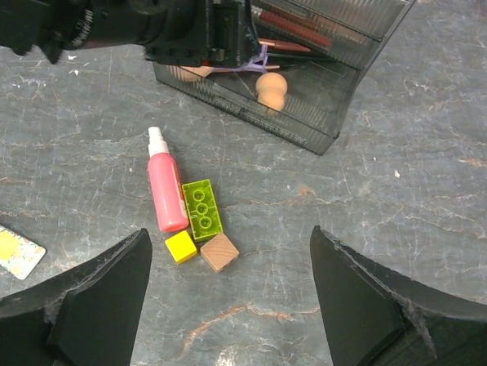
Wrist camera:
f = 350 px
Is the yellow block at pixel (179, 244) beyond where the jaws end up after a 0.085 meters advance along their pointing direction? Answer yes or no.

Yes.

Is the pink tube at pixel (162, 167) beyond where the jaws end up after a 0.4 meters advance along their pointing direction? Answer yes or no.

No.

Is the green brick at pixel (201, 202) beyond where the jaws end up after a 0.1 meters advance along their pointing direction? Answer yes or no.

Yes.

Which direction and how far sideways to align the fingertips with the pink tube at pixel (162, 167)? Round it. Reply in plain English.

The left/right gap between the gripper fingers and the pink tube at pixel (162, 167) measures 3 inches to the left.

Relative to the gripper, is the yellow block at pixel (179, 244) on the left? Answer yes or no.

Yes.

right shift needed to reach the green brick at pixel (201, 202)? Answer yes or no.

No.

